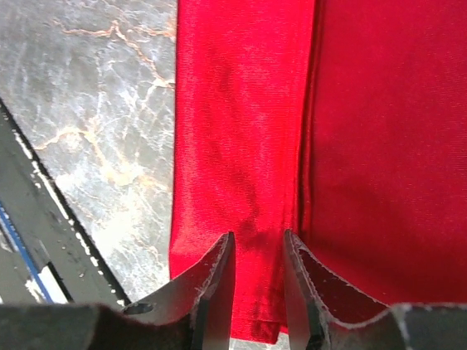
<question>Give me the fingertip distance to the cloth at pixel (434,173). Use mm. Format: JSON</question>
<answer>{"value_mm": 71}</answer>
